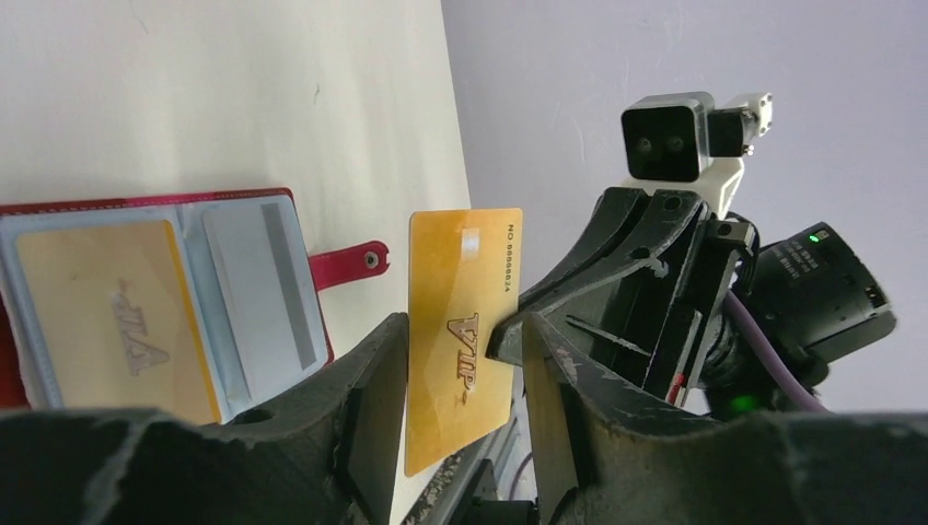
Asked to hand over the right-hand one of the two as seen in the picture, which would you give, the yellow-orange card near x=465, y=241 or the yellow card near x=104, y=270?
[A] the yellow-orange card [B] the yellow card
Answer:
A
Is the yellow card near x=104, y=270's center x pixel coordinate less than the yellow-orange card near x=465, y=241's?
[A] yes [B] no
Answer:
A
